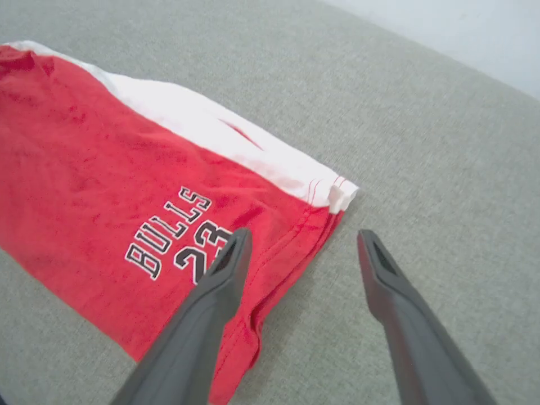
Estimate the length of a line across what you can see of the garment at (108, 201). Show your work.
Real size ≈ 16.8 cm
Endpoints: (54, 293), (177, 85)
Size in pixels = √((177 − 54)² + (293 − 85)²) = 242 px
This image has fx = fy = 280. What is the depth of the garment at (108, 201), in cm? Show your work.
Distance from the camera = focal length × real size ÷ size in pixels = 280 × 16.8 ÷ 242 = 19.4 cm
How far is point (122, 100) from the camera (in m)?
0.210
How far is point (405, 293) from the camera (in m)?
0.078
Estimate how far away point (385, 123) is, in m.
0.240
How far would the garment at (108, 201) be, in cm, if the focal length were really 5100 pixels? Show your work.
Distance from the camera = focal length × real size ÷ size in pixels = 5100 × 16.8 ÷ 242 = 354.0 cm
